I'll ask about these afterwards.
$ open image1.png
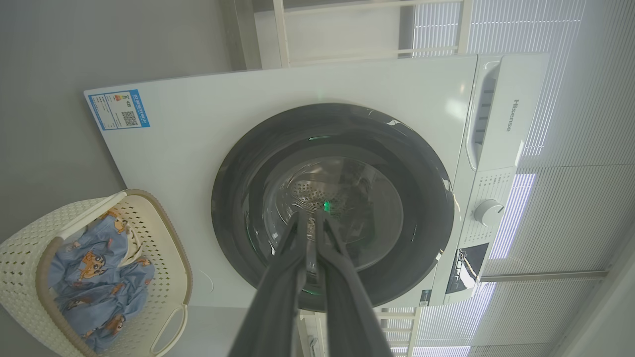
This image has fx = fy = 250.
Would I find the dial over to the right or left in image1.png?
Right.
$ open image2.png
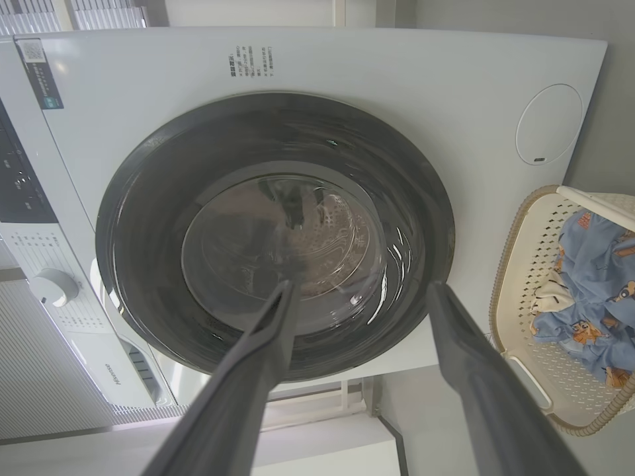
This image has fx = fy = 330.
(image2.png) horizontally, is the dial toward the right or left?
Left.
